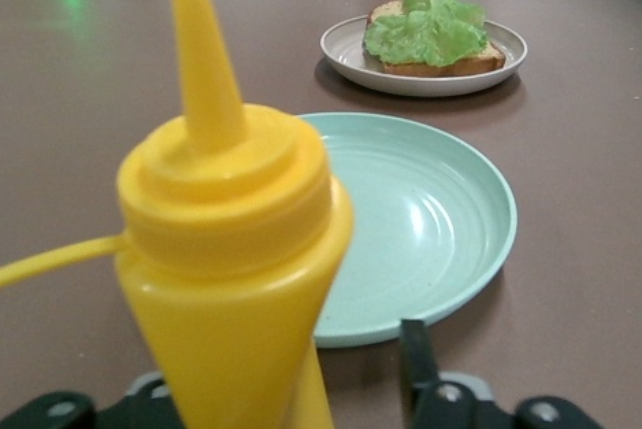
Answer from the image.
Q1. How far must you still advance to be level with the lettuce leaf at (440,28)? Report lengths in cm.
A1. 34.0 centimetres

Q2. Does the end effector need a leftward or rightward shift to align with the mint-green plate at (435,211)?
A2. Right

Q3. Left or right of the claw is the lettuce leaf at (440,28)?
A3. Right

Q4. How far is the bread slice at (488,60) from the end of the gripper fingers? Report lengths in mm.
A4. 375 millimetres

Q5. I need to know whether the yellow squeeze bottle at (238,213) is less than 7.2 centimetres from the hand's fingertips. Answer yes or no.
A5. No

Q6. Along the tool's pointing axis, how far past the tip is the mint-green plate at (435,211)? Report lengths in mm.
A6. 150 millimetres

